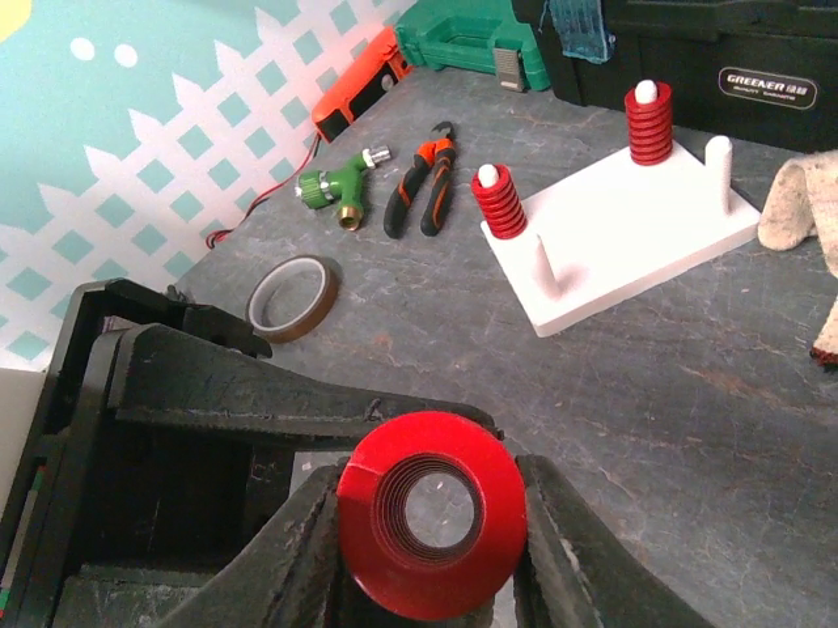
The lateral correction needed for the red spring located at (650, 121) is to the right.
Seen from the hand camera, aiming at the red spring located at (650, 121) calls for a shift up.
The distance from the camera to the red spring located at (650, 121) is 34.3 centimetres.
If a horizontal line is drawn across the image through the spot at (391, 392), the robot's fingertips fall below it.
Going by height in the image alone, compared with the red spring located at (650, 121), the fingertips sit lower.
